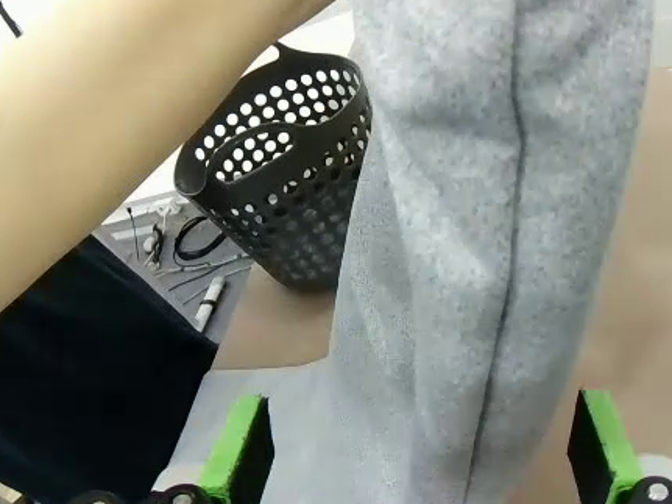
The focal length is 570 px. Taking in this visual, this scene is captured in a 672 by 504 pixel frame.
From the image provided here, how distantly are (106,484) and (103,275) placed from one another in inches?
9.46

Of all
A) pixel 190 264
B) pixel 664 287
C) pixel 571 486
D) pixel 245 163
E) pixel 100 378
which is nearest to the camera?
pixel 571 486

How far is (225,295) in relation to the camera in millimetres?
2173

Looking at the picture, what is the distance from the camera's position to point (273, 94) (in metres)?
0.710

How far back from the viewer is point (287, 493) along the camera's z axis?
1.656 ft

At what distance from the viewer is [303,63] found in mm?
671

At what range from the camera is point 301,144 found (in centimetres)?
50.4

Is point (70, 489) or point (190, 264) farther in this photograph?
point (190, 264)

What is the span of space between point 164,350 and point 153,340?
0.064ft

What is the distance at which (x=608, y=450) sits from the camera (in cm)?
10.3

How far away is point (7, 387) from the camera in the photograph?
1.580 ft

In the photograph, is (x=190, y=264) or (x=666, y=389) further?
(x=190, y=264)

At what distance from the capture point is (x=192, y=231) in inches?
99.58

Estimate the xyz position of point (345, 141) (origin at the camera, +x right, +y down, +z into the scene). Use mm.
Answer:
(9, -108, 546)

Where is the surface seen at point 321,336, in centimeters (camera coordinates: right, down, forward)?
(-1.5, 9.4, 62.4)

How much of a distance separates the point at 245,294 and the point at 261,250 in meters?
0.139

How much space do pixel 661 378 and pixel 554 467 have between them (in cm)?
11.9

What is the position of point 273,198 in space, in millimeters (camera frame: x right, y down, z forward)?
(-60, -50, 534)

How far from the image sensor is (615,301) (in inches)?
19.16

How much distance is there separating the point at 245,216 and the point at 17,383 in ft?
0.947

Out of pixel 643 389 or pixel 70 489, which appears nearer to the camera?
pixel 643 389

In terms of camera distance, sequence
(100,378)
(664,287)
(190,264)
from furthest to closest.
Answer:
(190,264), (100,378), (664,287)

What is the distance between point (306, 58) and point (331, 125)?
190 millimetres
